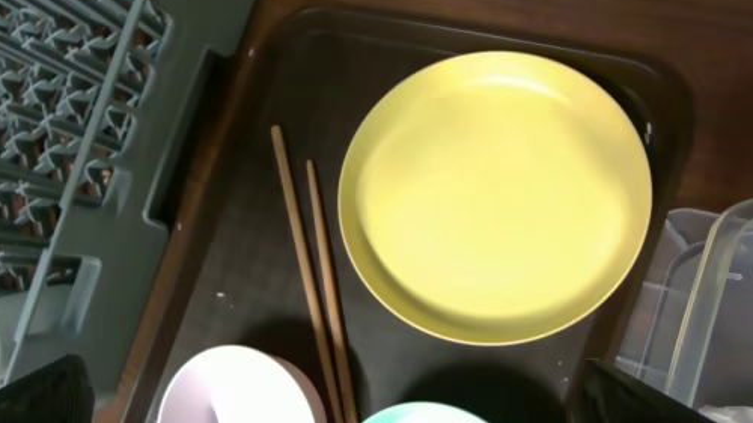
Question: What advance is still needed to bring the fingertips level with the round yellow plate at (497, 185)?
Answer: 22.8 cm

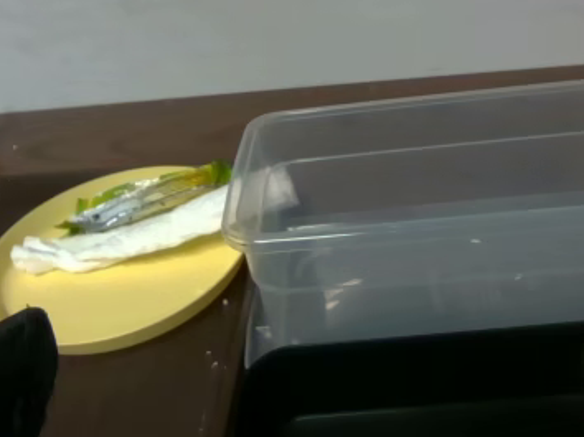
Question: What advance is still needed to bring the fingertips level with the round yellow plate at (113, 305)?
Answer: 19.8 cm

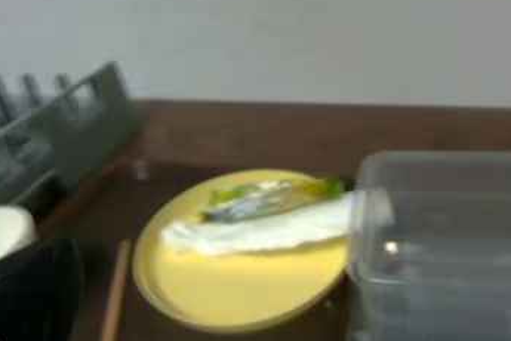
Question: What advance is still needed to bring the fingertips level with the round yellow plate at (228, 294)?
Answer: 20.6 cm

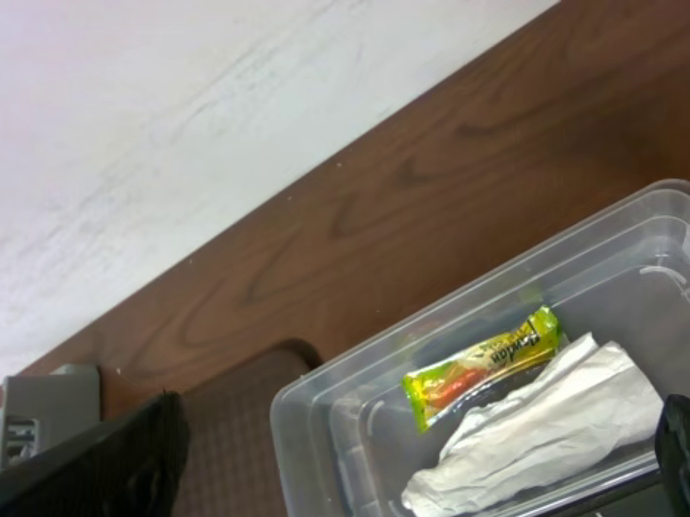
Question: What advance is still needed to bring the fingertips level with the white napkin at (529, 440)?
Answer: 17.8 cm

